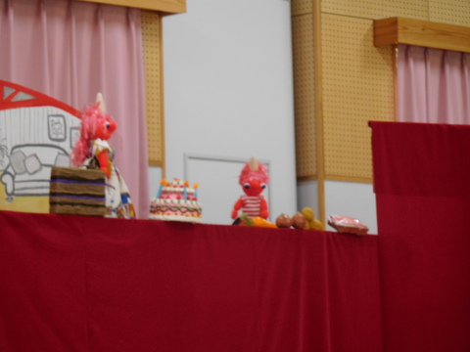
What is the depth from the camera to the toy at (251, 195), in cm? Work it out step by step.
Edges: (251, 157), (251, 218)
Actual span parallel to the image plane ≈ 23.3 cm
Apparent span = 218 − 157 = 61 px
Focal length ≈ 2440 px
Distance from the camera = focal length × actual span ÷ apparent span = 2440 × 23.3 ÷ 61 = 932.0 cm
